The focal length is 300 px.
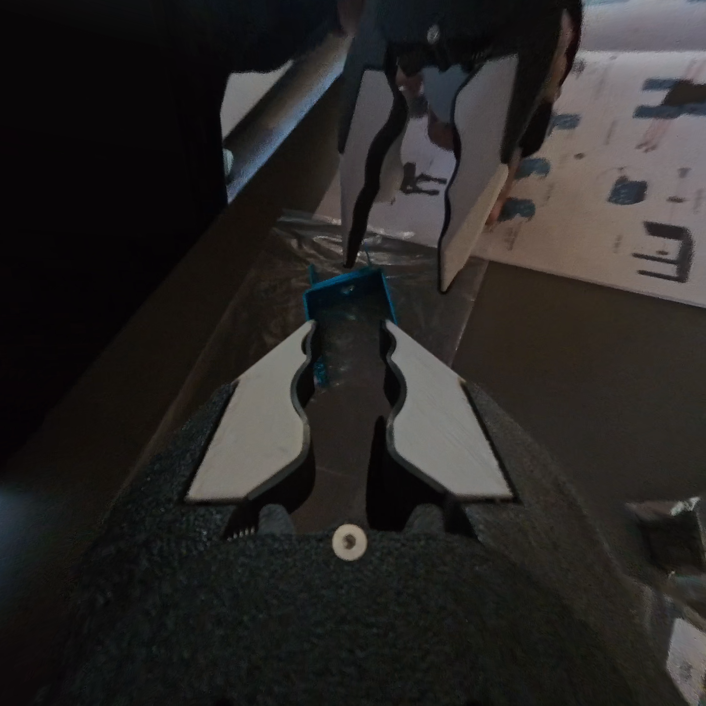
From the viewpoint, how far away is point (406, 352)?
4.28 inches

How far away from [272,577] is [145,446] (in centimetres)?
21.9

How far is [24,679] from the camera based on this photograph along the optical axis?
7.08 inches

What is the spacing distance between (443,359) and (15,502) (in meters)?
0.330

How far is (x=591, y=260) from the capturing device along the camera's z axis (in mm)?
191

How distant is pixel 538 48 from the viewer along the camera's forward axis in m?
0.121

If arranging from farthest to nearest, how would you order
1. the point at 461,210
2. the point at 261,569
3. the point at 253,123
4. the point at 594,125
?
the point at 253,123 > the point at 594,125 > the point at 461,210 > the point at 261,569

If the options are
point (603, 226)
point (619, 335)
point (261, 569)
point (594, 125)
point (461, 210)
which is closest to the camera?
point (261, 569)

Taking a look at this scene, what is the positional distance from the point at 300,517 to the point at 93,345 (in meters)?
0.227

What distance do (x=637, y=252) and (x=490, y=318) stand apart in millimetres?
99

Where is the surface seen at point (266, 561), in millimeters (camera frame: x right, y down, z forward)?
(-14, 34, 49)

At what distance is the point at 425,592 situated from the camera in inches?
1.79

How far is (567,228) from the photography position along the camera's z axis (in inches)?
7.95

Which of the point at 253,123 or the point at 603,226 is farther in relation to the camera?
the point at 253,123

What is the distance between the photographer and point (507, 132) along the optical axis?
13.2cm

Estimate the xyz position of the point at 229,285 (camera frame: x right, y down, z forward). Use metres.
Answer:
(-0.104, -0.057, 0.248)

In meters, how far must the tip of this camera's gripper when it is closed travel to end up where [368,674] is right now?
0.127

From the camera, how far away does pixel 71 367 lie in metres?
0.245

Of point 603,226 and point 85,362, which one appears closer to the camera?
point 603,226

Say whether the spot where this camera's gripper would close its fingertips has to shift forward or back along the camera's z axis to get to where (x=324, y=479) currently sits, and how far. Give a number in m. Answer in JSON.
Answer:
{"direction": "forward", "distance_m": 0.029}

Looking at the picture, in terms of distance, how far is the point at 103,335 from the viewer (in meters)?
0.254

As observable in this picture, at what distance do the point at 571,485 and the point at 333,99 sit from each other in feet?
1.244

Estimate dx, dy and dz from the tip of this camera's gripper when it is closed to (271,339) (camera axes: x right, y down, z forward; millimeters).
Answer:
(-61, 5, 70)

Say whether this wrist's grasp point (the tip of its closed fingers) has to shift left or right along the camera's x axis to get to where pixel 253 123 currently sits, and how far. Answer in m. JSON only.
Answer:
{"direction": "left", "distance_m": 0.518}

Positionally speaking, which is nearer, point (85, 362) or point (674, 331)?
point (674, 331)

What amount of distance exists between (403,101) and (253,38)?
0.207 m

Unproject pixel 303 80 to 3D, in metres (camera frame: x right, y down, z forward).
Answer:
(-0.270, -1.485, 1.615)
